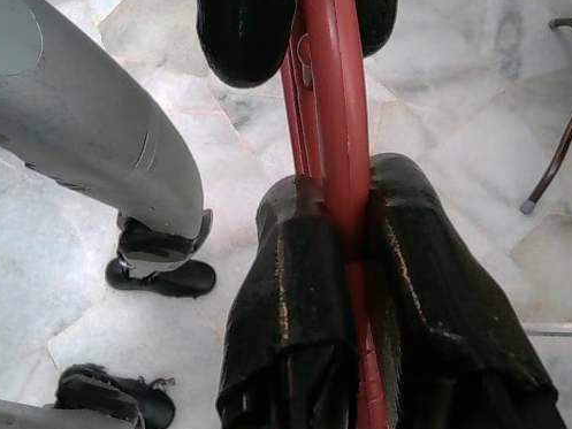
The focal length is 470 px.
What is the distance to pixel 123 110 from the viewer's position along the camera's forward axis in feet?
0.941

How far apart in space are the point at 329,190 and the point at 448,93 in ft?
3.612

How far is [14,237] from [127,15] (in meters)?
0.527

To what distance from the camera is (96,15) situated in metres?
0.994

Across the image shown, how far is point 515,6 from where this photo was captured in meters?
1.233

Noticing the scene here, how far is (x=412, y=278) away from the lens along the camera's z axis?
60 mm

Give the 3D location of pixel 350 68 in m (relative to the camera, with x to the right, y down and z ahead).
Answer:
(0.010, -0.023, 0.074)

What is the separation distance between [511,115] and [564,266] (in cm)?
37.6

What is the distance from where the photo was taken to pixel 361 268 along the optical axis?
0.081m

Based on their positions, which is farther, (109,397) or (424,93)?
(424,93)

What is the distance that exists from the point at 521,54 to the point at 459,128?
0.325 metres

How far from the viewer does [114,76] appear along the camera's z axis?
28.4cm

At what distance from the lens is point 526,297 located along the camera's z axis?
2.916ft

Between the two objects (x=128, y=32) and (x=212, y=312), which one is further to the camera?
(x=128, y=32)

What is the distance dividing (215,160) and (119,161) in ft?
1.954

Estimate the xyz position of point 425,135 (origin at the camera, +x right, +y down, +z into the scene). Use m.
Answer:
(0.313, -0.178, 1.015)

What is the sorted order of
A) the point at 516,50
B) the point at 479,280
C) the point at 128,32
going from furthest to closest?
1. the point at 516,50
2. the point at 128,32
3. the point at 479,280

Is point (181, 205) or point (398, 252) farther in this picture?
point (181, 205)

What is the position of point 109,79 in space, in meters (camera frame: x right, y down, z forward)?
(-0.105, -0.081, 0.280)

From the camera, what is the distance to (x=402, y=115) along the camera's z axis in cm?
103.0

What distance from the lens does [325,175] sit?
0.260ft

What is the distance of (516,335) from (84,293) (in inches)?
31.49

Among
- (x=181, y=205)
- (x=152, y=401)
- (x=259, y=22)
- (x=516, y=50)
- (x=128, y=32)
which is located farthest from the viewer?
(x=516, y=50)
